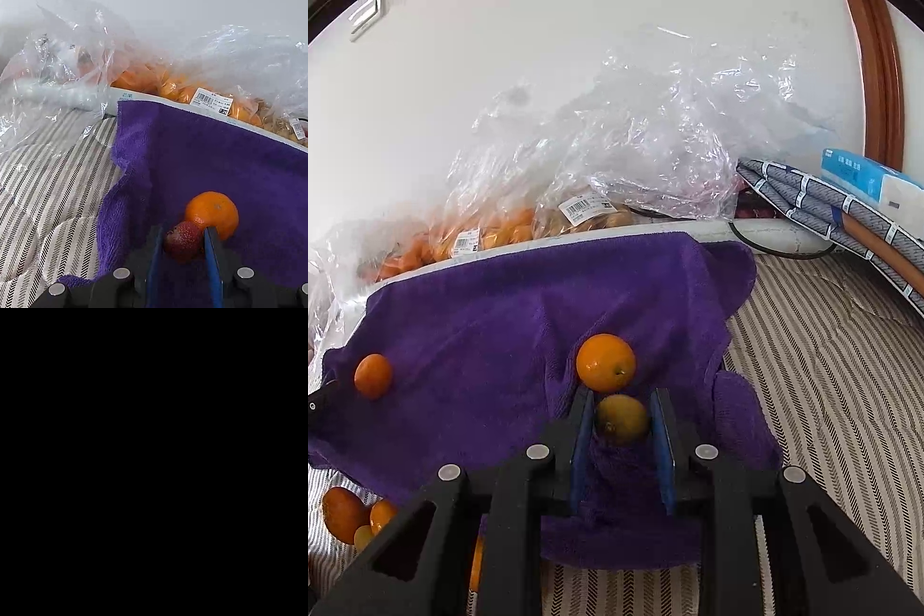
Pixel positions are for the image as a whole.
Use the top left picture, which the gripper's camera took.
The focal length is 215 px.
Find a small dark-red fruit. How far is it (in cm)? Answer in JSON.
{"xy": [183, 241], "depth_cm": 11.3}
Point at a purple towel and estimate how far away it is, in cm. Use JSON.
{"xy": [273, 180], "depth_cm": 23.7}
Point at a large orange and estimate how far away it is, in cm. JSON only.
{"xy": [212, 213], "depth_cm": 14.5}
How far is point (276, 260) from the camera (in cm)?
16.2
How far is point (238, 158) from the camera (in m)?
0.238
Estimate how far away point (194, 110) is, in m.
0.241
